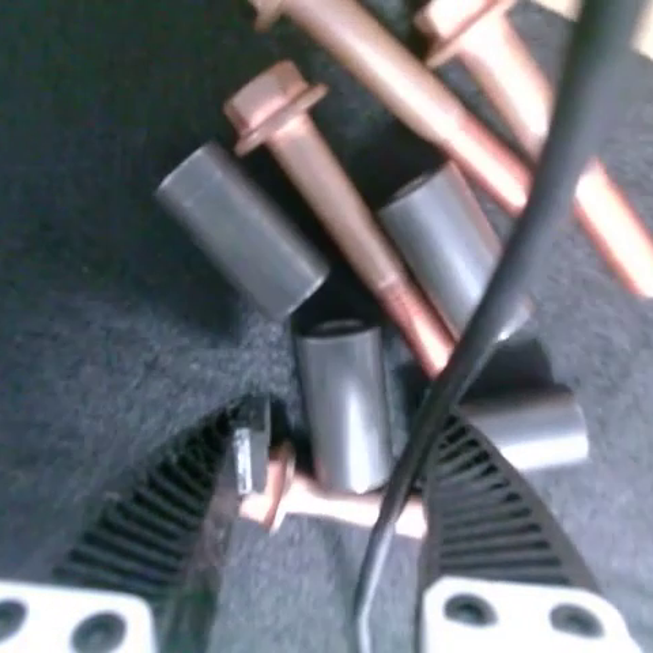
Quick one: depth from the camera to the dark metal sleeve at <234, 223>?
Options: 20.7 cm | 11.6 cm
11.6 cm
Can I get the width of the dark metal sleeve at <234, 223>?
1.6 cm
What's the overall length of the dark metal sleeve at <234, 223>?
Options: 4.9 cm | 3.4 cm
3.4 cm
